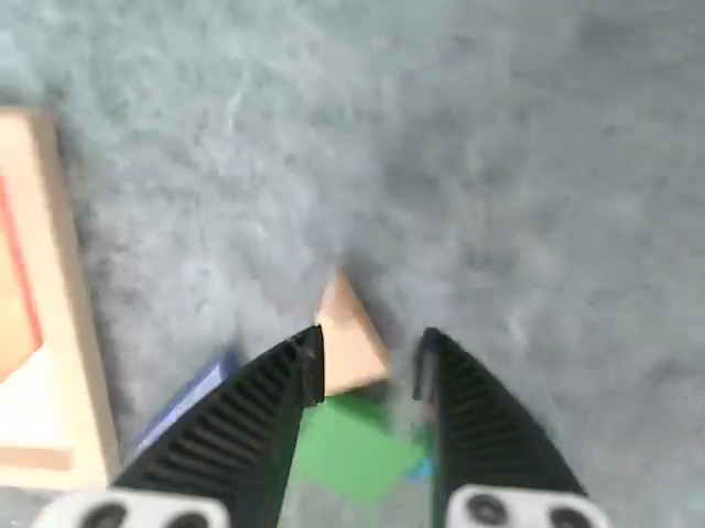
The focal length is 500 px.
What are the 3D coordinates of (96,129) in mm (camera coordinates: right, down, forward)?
(-58, -30, 117)

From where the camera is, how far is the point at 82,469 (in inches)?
6.22

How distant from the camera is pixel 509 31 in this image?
0.103m

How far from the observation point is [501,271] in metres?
0.129

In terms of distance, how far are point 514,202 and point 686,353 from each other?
0.068 m

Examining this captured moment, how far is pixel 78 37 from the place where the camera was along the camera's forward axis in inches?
4.24

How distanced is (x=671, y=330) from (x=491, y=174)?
68 mm

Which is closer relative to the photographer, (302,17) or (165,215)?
(302,17)

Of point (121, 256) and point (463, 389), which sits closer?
point (463, 389)

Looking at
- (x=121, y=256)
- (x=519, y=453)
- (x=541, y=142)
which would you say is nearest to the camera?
(x=519, y=453)

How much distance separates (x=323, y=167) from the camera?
4.68 inches

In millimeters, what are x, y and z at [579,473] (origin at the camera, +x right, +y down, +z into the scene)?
(75, 69, 161)

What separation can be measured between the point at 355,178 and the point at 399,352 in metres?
0.053

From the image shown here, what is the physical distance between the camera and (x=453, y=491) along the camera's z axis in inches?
3.03

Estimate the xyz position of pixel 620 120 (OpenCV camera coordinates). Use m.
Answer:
(0.060, -0.030, 0.110)

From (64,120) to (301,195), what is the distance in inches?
2.25

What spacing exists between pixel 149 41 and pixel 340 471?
0.127 m

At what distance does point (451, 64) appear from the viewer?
0.348 ft

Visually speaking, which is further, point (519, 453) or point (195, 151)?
point (195, 151)

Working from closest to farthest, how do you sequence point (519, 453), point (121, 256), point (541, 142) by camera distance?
point (519, 453), point (541, 142), point (121, 256)

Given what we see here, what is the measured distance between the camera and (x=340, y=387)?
5.61 inches

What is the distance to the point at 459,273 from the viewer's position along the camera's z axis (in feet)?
0.426

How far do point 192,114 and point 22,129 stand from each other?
0.117 ft
